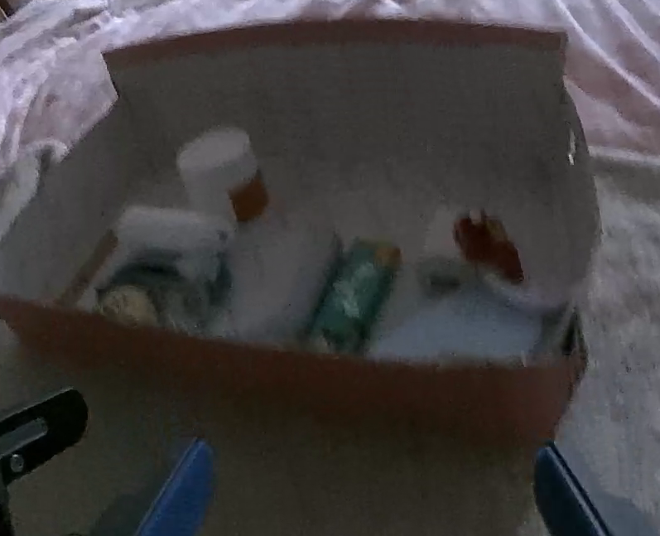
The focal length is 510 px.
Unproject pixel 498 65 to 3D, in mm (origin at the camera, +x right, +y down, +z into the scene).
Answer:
(82, -102, 229)

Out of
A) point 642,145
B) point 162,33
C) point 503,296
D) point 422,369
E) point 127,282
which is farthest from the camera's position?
point 162,33

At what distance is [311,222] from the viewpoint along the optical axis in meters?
0.268

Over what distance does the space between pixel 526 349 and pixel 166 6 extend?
0.758m

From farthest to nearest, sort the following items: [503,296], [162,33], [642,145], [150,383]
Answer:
[162,33]
[642,145]
[150,383]
[503,296]

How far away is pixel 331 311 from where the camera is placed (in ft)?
0.695

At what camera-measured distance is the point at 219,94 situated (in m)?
0.295

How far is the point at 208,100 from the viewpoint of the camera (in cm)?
30.1

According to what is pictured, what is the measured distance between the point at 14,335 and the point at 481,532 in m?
0.265

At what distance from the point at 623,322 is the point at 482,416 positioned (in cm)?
8.9

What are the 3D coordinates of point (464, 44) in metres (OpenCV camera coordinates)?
(0.064, -0.111, 0.227)

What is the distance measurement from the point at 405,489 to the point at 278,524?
0.048 m

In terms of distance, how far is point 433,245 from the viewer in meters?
0.209

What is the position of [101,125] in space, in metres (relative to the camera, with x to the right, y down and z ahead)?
(-0.151, -0.096, 0.303)

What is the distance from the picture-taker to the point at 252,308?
0.233 metres

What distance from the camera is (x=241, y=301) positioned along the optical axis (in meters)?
0.237

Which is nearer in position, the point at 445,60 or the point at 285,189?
the point at 445,60

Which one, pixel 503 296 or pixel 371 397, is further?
pixel 503 296

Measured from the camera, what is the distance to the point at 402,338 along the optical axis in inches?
7.75

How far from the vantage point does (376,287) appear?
0.218 metres

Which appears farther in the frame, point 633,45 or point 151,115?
point 633,45

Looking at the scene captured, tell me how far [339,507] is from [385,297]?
0.302ft

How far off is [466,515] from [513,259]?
102 mm
